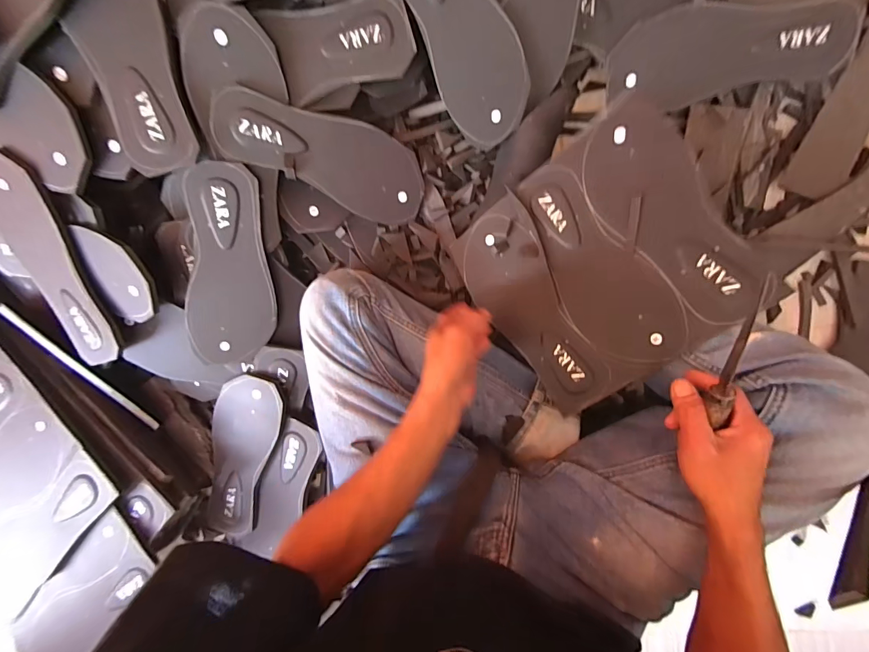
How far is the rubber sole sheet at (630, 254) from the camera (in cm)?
43.6
